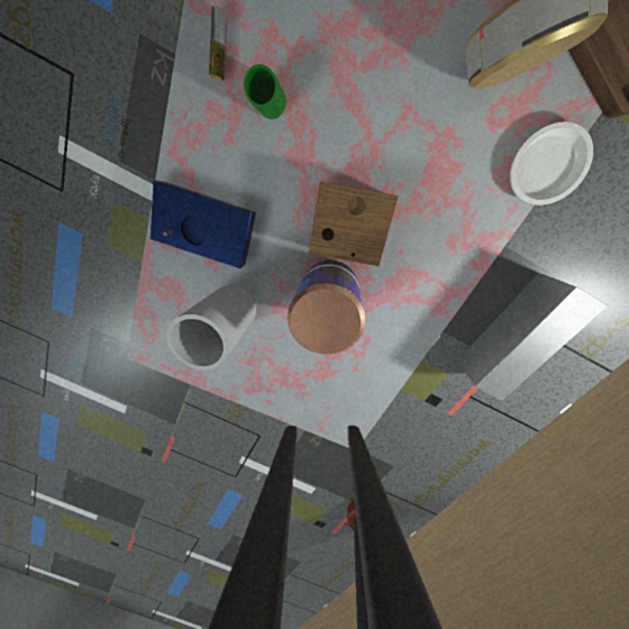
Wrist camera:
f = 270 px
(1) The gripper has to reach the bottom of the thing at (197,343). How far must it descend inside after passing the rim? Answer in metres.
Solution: 0.098 metres
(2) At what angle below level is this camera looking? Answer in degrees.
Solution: 66°
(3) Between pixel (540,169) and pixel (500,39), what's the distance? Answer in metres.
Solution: 0.138 metres
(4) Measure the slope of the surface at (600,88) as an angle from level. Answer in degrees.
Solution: 90°
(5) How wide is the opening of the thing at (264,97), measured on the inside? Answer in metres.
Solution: 0.027 metres
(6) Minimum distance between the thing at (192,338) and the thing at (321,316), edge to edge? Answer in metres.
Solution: 0.067 metres
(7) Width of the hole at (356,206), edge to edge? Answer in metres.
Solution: 0.018 metres
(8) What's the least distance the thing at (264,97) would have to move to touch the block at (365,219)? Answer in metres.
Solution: 0.078 metres
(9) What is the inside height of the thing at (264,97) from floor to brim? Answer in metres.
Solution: 0.036 metres
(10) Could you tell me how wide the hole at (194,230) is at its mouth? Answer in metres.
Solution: 0.034 metres
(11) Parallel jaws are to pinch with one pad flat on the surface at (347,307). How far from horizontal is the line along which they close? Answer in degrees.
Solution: 89°
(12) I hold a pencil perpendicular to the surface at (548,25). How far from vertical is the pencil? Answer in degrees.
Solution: 16°
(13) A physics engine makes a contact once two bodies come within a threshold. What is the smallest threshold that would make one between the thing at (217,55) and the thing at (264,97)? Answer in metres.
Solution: 0.034 metres
